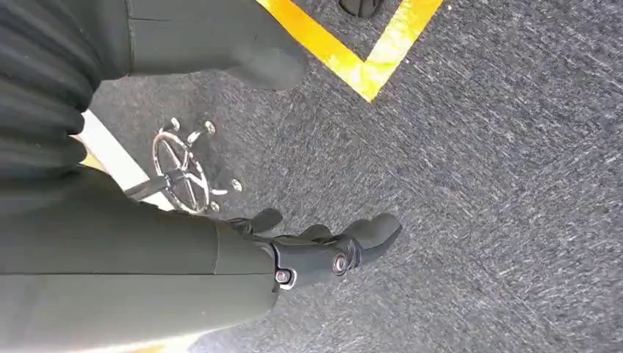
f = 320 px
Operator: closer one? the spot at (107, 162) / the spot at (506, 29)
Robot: the spot at (506, 29)
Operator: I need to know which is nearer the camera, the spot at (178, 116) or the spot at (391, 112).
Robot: the spot at (391, 112)
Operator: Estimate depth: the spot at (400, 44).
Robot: 24.0 inches
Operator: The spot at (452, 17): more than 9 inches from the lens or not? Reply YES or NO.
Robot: YES
